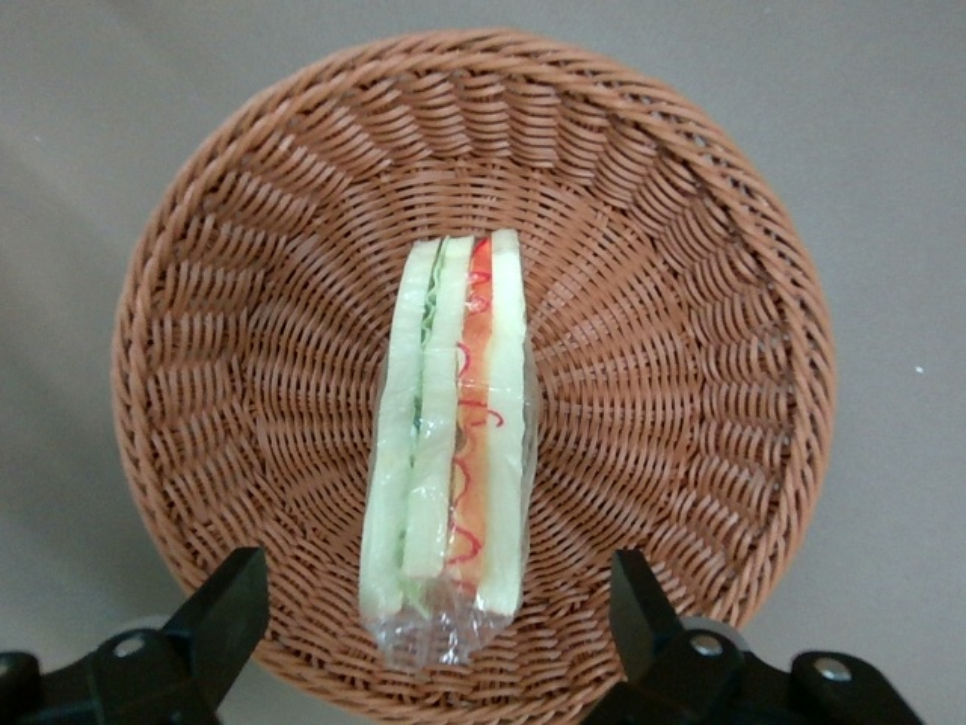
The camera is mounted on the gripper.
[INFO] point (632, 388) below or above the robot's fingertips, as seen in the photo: Above
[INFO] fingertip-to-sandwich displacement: Right by 0.1 cm, then up by 2.2 cm, then forward by 2.7 cm
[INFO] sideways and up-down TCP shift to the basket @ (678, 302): Right by 9.9 cm, then up by 6.5 cm
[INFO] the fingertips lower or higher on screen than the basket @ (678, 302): Lower
